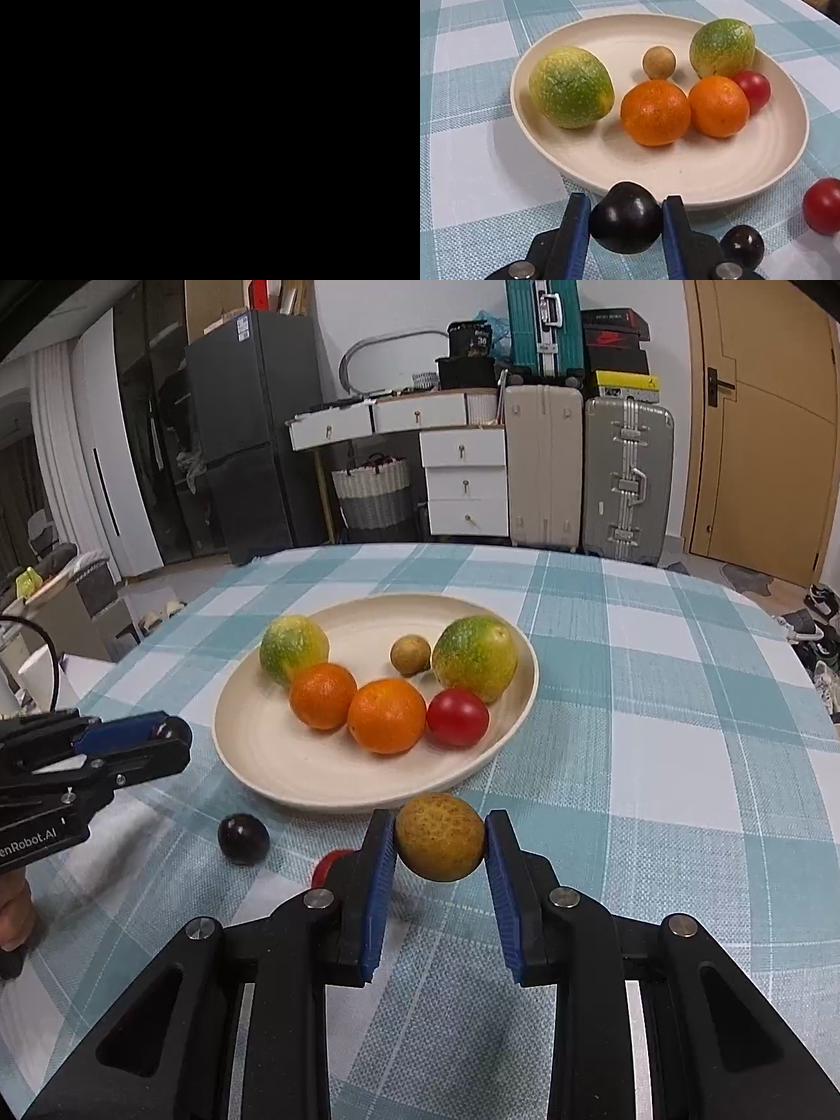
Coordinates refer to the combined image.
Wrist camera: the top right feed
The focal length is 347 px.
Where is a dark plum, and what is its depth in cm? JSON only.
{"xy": [627, 220], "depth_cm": 11.2}
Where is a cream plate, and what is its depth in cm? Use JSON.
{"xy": [781, 157], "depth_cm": 24.2}
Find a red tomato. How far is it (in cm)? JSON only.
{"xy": [829, 206], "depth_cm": 19.2}
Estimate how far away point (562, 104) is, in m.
0.23
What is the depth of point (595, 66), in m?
0.24
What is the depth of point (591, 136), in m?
0.26
